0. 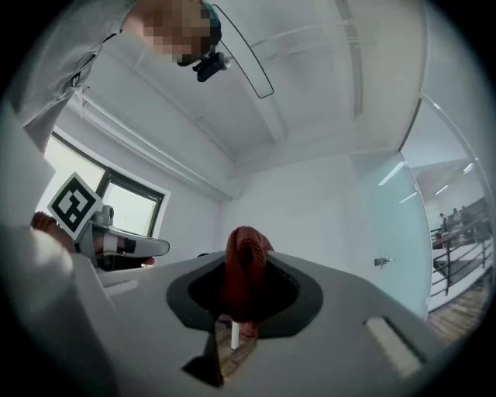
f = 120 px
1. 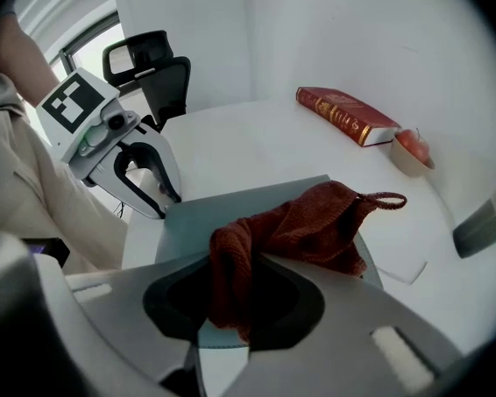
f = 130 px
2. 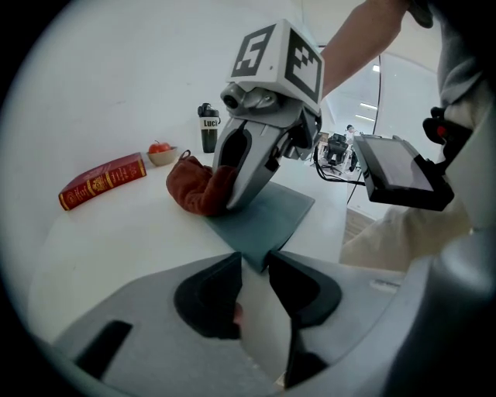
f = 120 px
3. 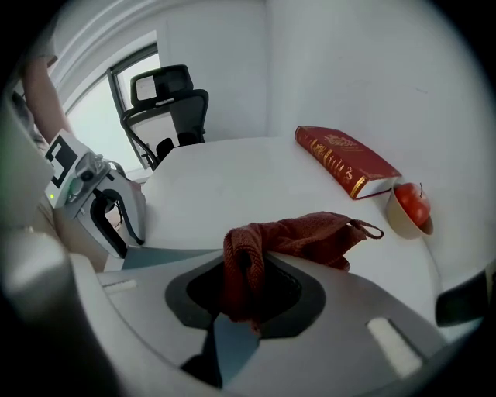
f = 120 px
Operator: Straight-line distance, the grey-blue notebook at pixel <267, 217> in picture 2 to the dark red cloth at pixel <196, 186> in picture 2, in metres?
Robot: 0.10 m
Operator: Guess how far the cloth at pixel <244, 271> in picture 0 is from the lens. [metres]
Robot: 0.08 m
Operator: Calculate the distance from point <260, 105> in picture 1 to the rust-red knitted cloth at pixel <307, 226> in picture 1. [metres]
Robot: 0.41 m
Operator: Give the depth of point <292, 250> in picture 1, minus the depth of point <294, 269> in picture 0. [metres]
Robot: 0.03 m
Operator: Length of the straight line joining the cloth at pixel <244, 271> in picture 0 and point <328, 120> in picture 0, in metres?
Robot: 2.68 m
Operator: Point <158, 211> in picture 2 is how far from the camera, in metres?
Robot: 0.16 m
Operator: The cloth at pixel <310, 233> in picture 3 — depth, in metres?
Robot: 0.10 m
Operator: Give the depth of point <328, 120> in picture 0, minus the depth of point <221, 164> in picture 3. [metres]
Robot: 1.46 m
